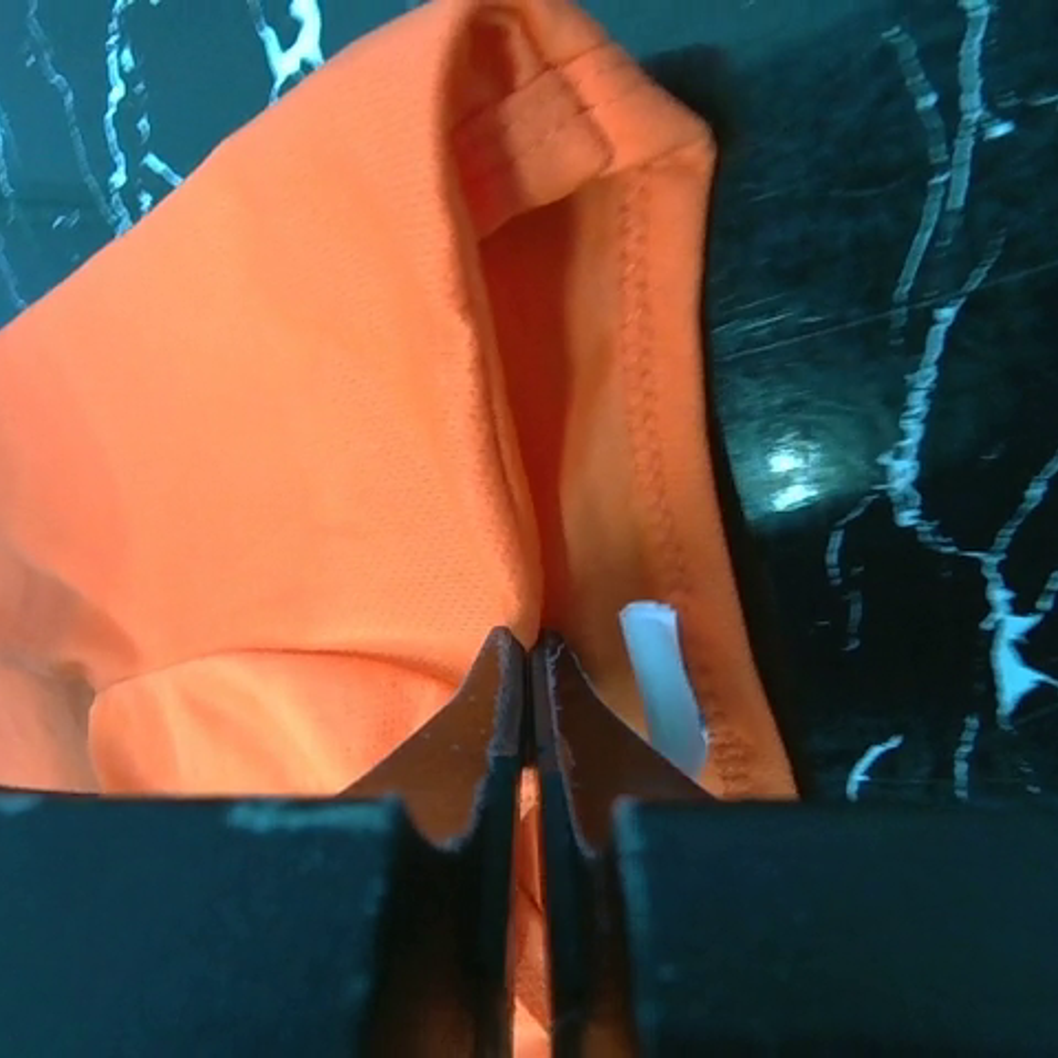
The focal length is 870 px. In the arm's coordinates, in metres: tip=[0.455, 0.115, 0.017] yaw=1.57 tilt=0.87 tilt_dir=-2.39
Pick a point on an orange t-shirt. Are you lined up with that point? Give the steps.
Orange t-shirt: at (364, 408)
Where the gripper would land if lowered vertically: (543, 642)
Gap right in the image ≈ -0.030 m
Gap up in the image ≈ 0.040 m
Image right, in the arm's axes = (cos(yaw), sin(yaw)) = (cos(1.57), sin(1.57)) = (0.001, 1.000)
Image up, in the arm's axes = (-sin(yaw), cos(yaw)) = (-1.000, 0.001)
Move = gap right * image right + gap up * image up = -0.030 * (0.001, 1.000) + 0.040 * (-1.000, 0.001) = (-0.040, -0.030) m
Goal = tip + move = (0.455, 0.115) + (-0.040, -0.030) = (0.415, 0.085) m
Length of the move = sqrt((-0.040)^2 + (-0.030)^2) = 0.050 m
Lined up (within 0.02 m)? 0.050 >= 0.02, so no
